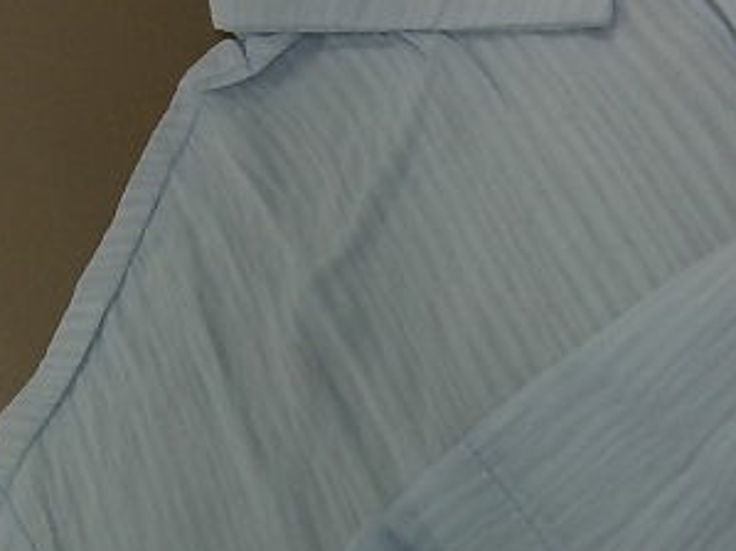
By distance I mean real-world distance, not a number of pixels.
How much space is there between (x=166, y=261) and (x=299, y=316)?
5.3 centimetres

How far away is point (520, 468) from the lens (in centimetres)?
26.1

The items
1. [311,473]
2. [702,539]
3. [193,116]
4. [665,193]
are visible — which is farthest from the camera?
[193,116]

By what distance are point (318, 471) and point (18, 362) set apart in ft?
0.40

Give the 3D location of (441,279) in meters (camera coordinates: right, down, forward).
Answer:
(0.018, 0.001, 0.286)

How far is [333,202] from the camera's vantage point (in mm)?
309

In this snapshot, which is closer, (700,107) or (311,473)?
(700,107)

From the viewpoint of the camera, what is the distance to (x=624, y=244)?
10.44 inches

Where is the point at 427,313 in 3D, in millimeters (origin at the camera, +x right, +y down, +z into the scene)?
(15, 10, 286)

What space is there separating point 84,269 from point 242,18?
0.09 metres

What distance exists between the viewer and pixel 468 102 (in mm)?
296

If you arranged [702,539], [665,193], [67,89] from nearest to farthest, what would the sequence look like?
[702,539] < [665,193] < [67,89]

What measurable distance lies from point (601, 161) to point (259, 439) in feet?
0.37

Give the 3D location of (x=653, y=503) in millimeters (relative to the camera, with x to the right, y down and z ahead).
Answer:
(61, 49, 243)

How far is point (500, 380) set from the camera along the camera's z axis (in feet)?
0.89

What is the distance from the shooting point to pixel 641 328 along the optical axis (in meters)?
0.26

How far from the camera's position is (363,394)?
0.29 meters

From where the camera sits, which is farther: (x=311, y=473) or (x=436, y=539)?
(x=311, y=473)

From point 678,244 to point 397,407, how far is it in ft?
0.25

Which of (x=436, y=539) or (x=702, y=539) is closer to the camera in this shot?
(x=702, y=539)

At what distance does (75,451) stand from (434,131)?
14.3cm

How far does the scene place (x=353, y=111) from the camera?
314 mm

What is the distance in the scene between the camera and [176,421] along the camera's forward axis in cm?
31.9
